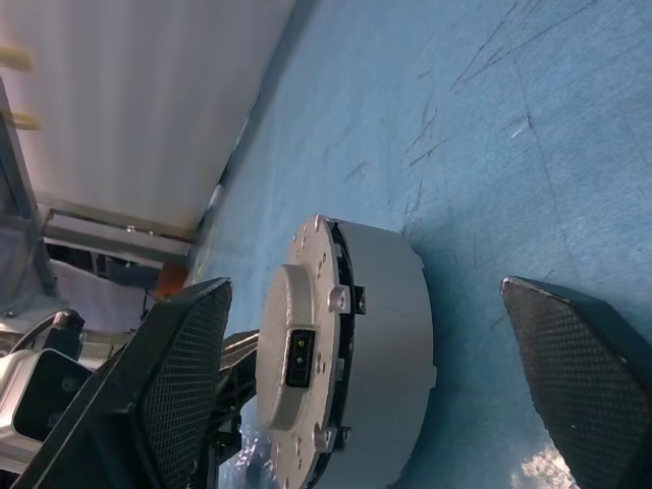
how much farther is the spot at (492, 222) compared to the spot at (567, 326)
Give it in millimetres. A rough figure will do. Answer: around 55 mm
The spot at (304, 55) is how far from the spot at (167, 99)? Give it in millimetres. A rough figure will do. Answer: around 374 mm
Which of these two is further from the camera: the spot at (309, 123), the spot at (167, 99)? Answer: the spot at (167, 99)
